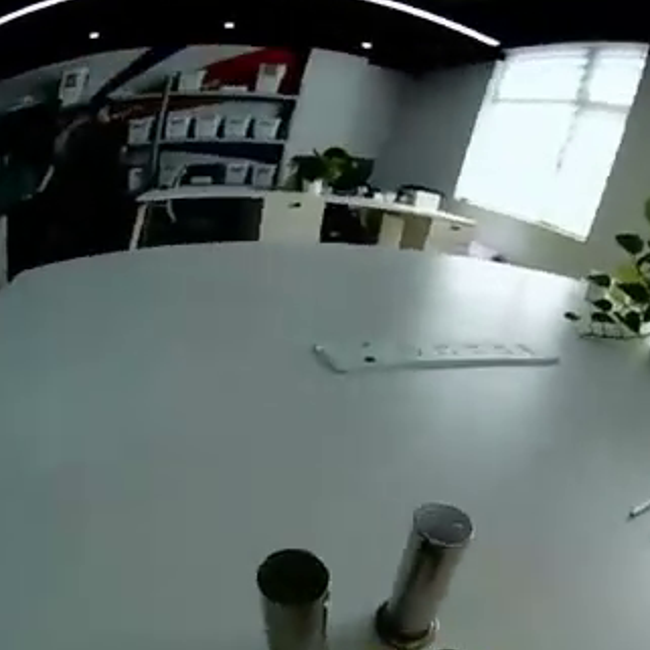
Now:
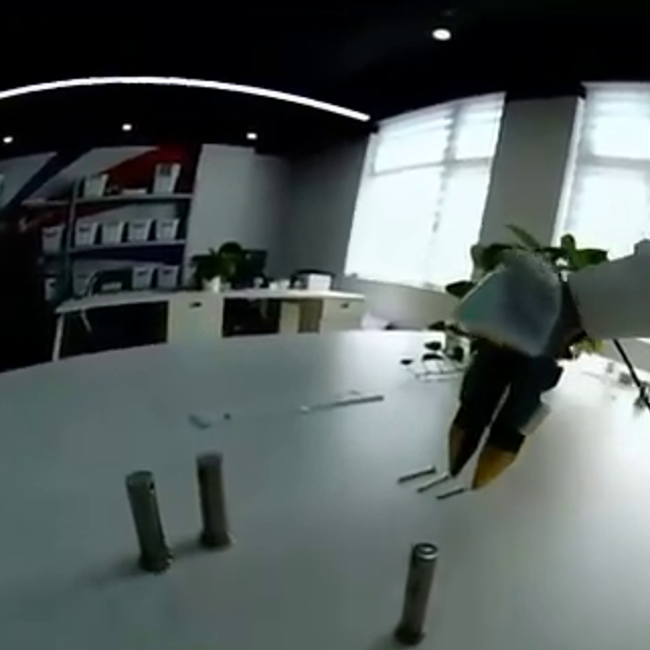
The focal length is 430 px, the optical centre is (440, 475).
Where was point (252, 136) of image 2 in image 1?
[366, 45]
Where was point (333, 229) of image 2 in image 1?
[446, 150]
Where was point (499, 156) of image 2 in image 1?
[636, 108]
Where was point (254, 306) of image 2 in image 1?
[354, 214]
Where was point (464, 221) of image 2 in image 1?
[591, 166]
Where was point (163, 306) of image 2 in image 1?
[257, 203]
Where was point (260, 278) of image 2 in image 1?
[364, 187]
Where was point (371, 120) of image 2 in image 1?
[500, 47]
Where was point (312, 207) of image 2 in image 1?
[426, 124]
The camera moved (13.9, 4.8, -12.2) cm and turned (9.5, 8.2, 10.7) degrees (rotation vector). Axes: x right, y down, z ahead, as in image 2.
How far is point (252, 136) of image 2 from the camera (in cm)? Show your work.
Match in image 1: (366, 45)
Lens distortion: too large to triangulate
Depth by eye ≈ 358.7 cm
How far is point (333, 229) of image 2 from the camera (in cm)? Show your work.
Match in image 1: (446, 150)
Lens distortion: too large to triangulate
Depth by eye ≈ 396.8 cm
